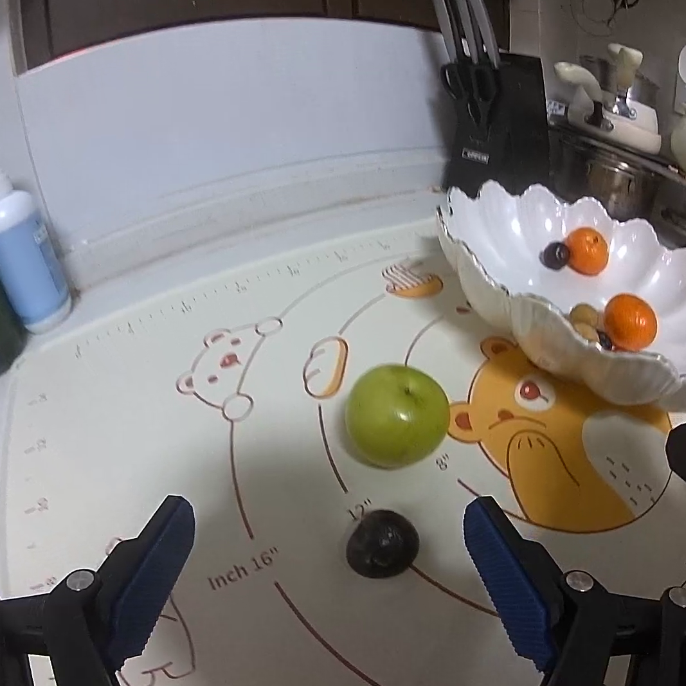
The green apple located at (397,415) — how wide is it in reality (cm)?

~4.9 cm.

I need the actual distance from the small dark round fruit located at (382,543) to the green apple located at (397,415), not the on-screen one. Report lengths in cm.

~5.4 cm.

Say the depth of the small dark round fruit located at (382,543). Report lengths in cm.

~14.4 cm.

What's the camera depth reading for the green apple located at (397,415) (cm)?

~16.5 cm.

